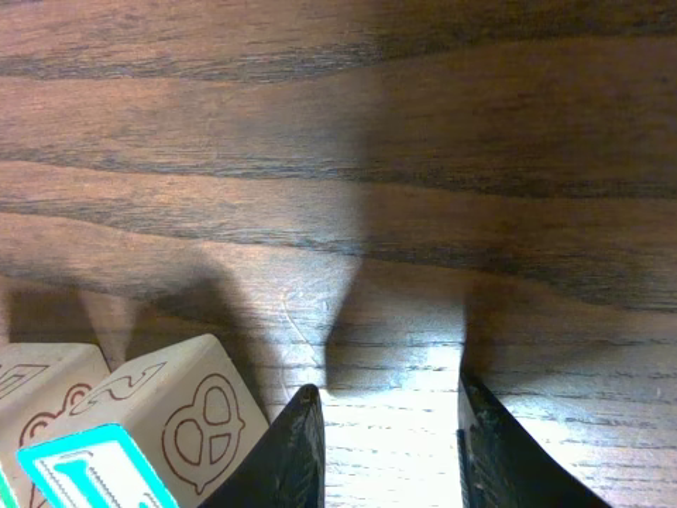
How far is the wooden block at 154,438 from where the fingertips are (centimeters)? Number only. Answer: 4.2
